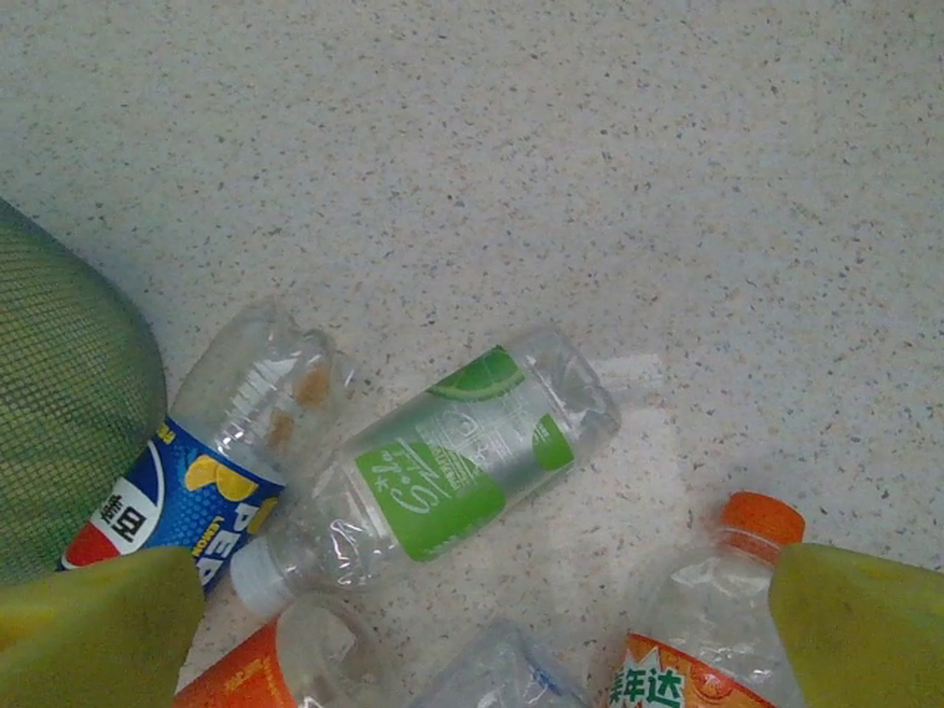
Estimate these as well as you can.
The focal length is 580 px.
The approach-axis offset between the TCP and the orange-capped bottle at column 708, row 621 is 7.2 cm.
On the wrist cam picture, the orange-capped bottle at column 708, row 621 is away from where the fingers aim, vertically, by 10.0 cm down.
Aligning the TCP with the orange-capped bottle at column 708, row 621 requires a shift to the right.
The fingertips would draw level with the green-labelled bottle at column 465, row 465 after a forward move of 10.5 cm.
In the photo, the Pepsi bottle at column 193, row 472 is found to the left of the gripper.
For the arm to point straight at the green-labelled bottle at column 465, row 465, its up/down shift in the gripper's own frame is 5.6 cm down.
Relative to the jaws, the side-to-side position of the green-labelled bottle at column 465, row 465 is 0.5 cm to the left.
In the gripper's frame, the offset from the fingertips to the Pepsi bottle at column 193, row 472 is 10.9 cm to the left, 6.3 cm down and 10.9 cm forward.
